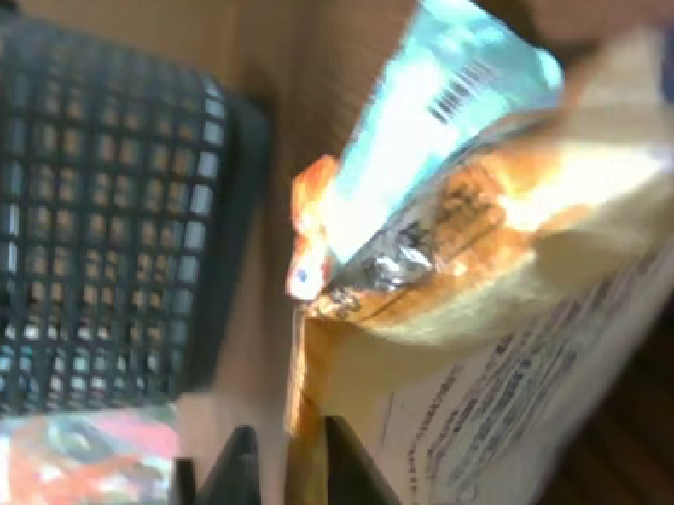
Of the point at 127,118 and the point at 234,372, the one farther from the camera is the point at 234,372.
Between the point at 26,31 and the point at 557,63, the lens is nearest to the point at 557,63.
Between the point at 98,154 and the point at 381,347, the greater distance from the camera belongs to the point at 98,154.
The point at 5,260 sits 0.45 metres from the camera.
